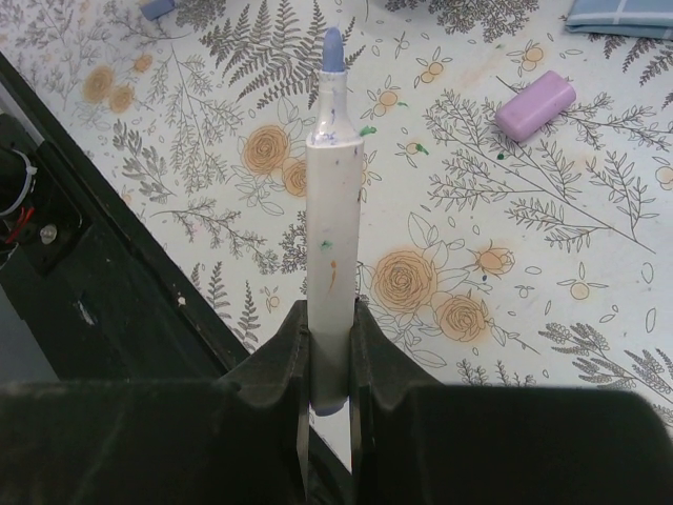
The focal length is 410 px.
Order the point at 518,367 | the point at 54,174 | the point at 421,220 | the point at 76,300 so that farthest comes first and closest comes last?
the point at 54,174 → the point at 76,300 → the point at 421,220 → the point at 518,367

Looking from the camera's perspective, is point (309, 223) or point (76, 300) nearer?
point (309, 223)

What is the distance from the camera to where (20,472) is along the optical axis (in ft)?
0.099

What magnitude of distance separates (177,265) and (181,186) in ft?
0.215

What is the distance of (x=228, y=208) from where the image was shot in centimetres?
31.5

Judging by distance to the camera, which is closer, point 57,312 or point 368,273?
point 368,273

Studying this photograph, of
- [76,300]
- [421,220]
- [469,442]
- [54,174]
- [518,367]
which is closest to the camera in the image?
[469,442]

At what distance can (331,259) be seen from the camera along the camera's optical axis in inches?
4.07

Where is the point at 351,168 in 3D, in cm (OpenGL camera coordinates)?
(0.3, 2.0, -9.4)

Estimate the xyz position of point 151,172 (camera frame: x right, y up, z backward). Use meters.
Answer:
(-0.158, 0.073, -0.350)

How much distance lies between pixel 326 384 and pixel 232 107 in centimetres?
27.7

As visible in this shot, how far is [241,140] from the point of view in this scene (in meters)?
0.323

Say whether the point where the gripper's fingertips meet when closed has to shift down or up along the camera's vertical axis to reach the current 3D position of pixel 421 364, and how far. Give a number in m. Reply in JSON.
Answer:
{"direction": "down", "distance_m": 0.045}

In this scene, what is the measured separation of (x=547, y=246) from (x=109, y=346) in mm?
329

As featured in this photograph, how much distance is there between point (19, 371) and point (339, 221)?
403 mm

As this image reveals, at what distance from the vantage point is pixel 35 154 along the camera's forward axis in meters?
0.406

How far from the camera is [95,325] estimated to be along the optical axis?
0.342m

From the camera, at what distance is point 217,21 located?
1.175 feet

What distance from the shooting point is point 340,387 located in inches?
4.77

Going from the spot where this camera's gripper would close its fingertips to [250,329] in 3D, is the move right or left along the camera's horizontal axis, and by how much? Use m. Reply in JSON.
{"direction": "left", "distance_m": 0.059}

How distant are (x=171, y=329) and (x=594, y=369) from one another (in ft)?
0.925

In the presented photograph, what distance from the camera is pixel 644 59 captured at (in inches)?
9.21

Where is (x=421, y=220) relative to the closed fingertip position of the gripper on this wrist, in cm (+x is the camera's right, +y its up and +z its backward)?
(5.5, 4.2, -11.2)

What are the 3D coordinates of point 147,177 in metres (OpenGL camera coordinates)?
(-0.162, 0.068, -0.351)

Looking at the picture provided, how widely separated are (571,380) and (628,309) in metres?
0.047

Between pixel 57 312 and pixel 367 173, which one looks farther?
pixel 57 312

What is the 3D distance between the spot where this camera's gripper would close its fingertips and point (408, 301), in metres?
0.115
